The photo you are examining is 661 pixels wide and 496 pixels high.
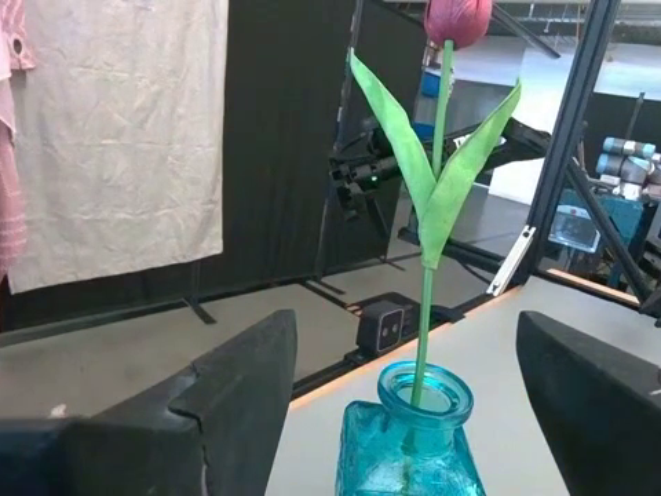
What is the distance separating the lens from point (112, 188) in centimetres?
190.5

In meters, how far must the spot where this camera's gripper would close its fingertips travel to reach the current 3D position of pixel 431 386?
0.12

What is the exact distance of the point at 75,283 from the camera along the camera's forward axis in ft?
6.53

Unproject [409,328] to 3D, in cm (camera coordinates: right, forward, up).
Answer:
(9.3, 51.3, -9.4)

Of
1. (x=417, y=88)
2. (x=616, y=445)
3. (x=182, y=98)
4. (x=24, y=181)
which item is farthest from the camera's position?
(x=417, y=88)

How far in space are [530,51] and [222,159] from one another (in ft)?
12.28

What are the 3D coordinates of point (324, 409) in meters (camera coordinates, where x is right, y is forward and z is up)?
(-0.004, 0.377, -0.137)

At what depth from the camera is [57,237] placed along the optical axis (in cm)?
183.1

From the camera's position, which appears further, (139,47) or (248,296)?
(248,296)

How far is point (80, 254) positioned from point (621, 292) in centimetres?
193.5

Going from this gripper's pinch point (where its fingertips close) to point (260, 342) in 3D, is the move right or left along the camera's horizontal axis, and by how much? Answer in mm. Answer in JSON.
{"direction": "left", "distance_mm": 33}

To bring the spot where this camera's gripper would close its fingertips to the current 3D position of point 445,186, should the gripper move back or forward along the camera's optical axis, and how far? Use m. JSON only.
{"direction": "forward", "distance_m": 0.109}

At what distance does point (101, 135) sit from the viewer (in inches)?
71.16

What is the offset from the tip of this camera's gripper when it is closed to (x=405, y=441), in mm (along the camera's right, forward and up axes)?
(15, 97, -71)

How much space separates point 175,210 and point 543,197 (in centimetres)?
175.4

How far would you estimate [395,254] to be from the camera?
3.59 m

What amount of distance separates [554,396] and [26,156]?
1970mm

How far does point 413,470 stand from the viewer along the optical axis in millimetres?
198

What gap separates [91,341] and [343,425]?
6.664ft

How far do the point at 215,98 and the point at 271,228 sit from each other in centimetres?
76.8

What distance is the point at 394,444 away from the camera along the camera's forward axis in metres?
0.21

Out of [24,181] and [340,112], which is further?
[340,112]

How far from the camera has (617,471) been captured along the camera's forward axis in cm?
6.7

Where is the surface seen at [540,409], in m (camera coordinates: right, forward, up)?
(0.045, 0.090, -0.034)

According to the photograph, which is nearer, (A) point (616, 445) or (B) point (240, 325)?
(A) point (616, 445)

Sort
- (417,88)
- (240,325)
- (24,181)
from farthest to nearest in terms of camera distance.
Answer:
(417,88), (240,325), (24,181)

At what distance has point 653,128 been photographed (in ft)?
12.15
